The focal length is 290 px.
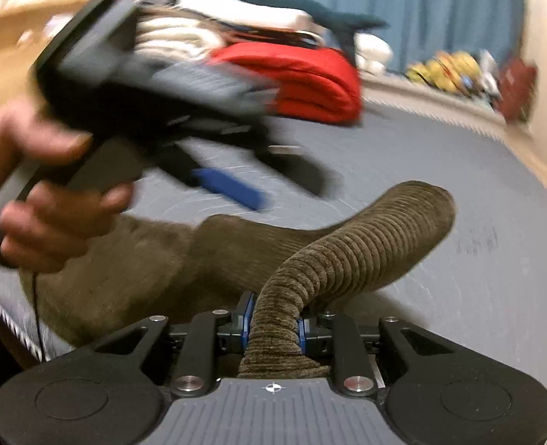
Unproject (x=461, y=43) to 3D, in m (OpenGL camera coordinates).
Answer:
(1.373, 1.339, -1.469)

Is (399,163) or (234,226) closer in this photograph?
(234,226)

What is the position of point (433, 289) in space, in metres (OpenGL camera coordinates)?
(0.234, -0.095, -0.365)

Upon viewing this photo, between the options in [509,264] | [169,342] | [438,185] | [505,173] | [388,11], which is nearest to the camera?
[169,342]

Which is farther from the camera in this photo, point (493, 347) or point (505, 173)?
point (505, 173)

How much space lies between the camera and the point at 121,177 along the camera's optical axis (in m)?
0.14

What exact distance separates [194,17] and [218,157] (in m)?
0.76

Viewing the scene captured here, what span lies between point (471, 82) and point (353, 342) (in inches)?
70.57

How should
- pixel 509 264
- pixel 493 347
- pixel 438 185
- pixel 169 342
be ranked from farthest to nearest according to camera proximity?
pixel 438 185 → pixel 509 264 → pixel 493 347 → pixel 169 342

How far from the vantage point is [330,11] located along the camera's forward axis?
92.8cm

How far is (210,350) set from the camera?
0.07 meters

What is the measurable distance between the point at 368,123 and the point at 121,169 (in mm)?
1079

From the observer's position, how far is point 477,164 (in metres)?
0.80

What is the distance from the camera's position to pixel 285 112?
3.297 ft

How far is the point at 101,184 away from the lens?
0.452 ft

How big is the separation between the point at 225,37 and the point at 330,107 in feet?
1.78

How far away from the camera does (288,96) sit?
3.164 ft

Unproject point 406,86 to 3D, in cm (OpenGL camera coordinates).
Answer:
(69.3, 72.0, -127.7)

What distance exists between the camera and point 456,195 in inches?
23.65

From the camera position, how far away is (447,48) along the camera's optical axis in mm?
1496

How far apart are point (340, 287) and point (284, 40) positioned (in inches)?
43.10

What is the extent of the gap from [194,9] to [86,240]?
1235 millimetres

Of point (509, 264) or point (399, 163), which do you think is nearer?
point (509, 264)
